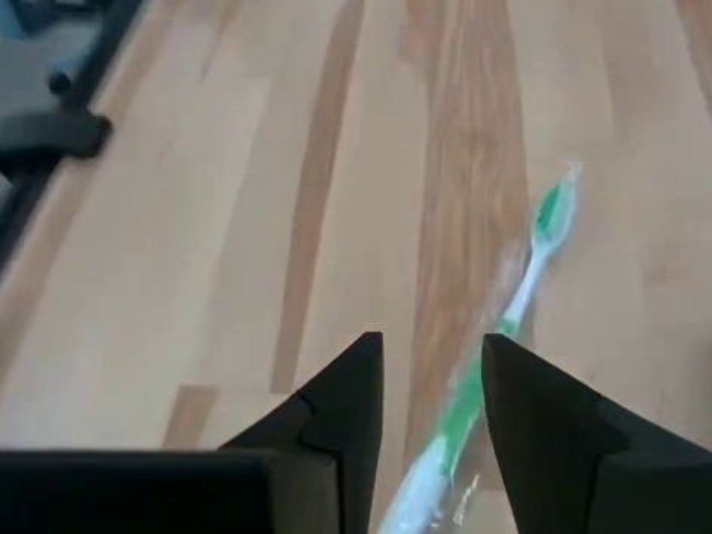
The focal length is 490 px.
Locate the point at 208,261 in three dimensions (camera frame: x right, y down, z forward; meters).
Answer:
(-0.063, -0.002, 0.216)

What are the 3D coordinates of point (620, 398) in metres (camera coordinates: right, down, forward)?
(0.093, 0.046, 0.165)

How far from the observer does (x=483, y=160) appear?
0.22 metres

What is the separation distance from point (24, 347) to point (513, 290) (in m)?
0.20

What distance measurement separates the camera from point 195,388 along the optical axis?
188 mm

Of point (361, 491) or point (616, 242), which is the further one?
point (616, 242)

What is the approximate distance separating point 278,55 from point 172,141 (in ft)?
0.26

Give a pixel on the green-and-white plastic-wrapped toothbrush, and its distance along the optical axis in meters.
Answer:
[463, 406], 0.170 meters

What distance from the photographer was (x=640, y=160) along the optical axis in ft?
0.69

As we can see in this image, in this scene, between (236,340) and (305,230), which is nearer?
(236,340)

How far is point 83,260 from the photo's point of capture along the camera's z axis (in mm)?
225

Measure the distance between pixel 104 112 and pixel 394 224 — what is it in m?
0.18

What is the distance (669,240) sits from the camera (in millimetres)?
191

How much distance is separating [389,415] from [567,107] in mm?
170

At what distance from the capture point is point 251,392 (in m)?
0.18

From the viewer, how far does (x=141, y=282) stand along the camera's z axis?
0.21 m

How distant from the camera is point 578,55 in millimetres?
249

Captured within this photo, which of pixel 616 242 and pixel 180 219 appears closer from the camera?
pixel 616 242
